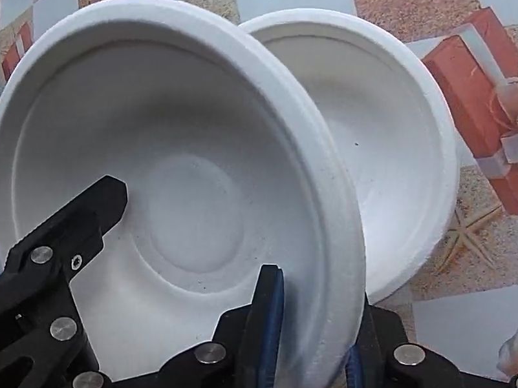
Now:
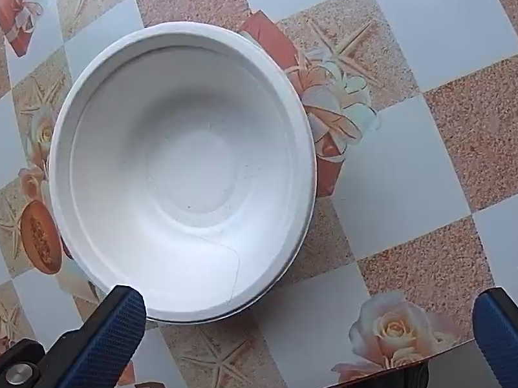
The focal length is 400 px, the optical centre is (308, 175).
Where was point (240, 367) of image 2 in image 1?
hidden
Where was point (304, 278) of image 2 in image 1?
[476, 291]
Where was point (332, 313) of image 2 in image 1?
[491, 328]
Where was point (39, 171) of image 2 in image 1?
hidden
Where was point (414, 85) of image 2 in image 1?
out of view
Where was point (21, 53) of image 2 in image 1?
out of view
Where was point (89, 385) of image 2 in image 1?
on the gripper
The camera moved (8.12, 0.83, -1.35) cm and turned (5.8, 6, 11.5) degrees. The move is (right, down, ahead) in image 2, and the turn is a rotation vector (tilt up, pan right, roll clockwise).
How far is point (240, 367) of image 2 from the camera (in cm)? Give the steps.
Same point in image 1: hidden, so can't triangulate
Depth ≈ 21.0 cm
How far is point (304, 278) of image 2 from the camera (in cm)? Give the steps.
Same point in image 1: (476, 291)
Lens distortion: too large to triangulate
Depth ≈ 20.4 cm
